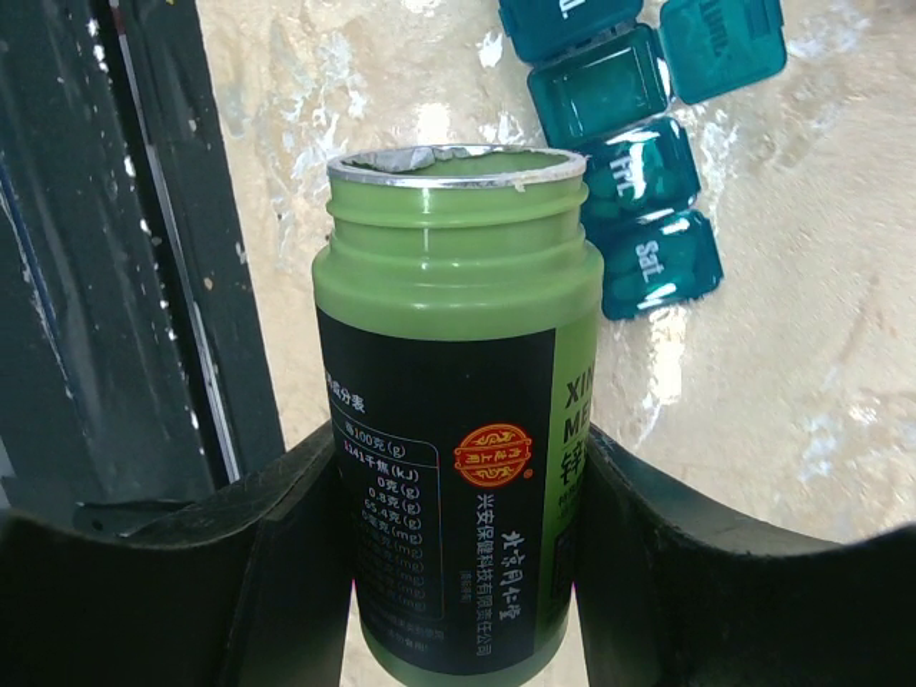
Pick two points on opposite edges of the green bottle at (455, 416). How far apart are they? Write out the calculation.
Actual size: about 4.6 cm
Edge pixels: (332, 416), (588, 416)
Size in pixels = 588 - 332 = 256 px
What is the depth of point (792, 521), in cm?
22.8
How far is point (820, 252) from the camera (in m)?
0.19
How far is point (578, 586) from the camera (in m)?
0.12
